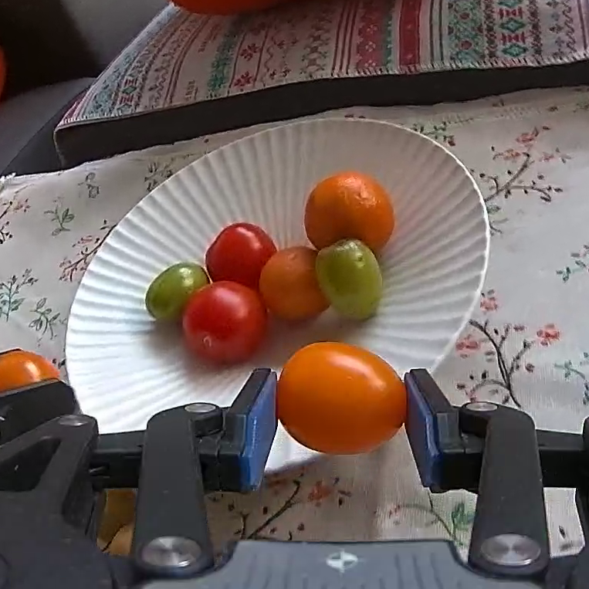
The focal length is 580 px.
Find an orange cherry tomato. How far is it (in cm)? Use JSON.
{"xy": [343, 397], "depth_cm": 13.0}
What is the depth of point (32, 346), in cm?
33.9
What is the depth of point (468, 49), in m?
0.349
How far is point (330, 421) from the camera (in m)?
0.130
